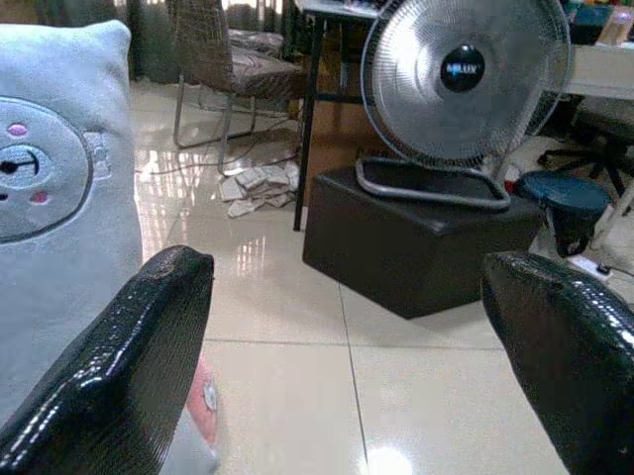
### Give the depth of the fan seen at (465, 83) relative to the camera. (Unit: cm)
Roughly 87.3 centimetres from the viewpoint.

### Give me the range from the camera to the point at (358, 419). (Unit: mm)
About 840 millimetres.

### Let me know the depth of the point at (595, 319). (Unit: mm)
Approximately 66 millimetres.

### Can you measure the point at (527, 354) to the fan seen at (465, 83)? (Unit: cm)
91.2 centimetres

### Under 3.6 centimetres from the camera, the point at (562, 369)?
no

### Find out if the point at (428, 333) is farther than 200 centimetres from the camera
no

